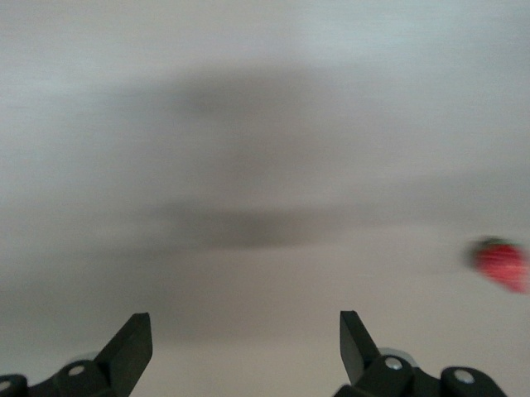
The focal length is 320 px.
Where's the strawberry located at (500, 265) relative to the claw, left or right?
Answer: Right.
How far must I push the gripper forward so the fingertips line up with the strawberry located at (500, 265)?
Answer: Around 6.9 centimeters.
